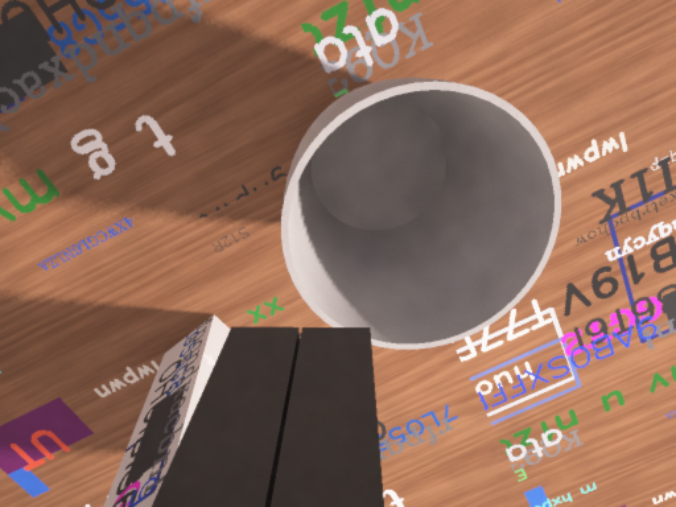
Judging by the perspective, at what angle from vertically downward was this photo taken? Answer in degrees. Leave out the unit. 24
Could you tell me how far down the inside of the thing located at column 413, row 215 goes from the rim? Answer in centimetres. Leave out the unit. 7.6
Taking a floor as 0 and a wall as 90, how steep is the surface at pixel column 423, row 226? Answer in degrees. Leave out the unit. 77
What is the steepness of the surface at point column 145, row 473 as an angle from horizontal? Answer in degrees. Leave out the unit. 90
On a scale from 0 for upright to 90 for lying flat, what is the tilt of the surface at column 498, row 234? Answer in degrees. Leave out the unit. 4
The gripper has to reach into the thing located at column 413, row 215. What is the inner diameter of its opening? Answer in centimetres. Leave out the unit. 7.6
